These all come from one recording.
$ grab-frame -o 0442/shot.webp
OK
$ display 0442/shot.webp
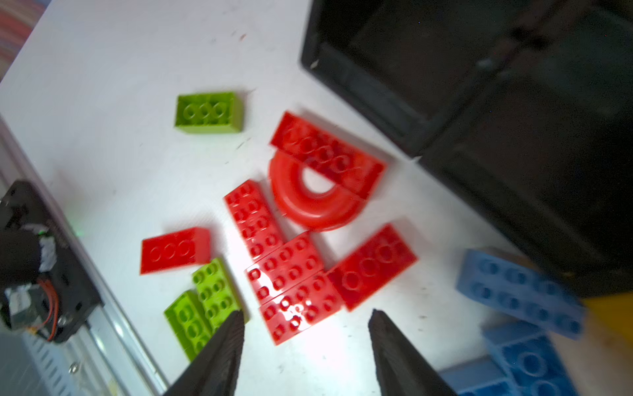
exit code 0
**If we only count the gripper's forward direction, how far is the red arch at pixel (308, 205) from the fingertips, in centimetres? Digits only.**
10.7

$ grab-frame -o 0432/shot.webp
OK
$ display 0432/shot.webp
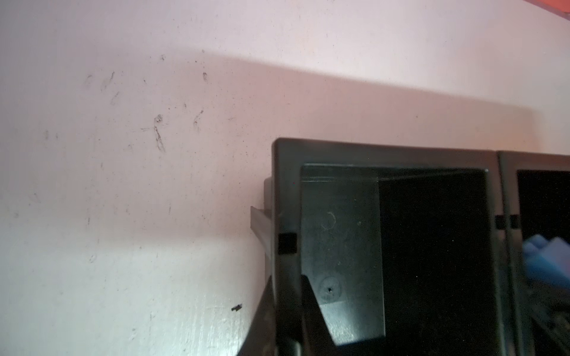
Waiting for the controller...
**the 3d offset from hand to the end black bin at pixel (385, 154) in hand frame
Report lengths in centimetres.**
right 4.4, up 5.6 and forward 1.9

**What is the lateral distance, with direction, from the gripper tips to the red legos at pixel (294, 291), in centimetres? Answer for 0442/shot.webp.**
left 0.9

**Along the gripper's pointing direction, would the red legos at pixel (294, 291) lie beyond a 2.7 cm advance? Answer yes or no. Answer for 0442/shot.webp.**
Yes

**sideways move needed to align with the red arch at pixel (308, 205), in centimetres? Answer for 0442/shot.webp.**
right 0.3

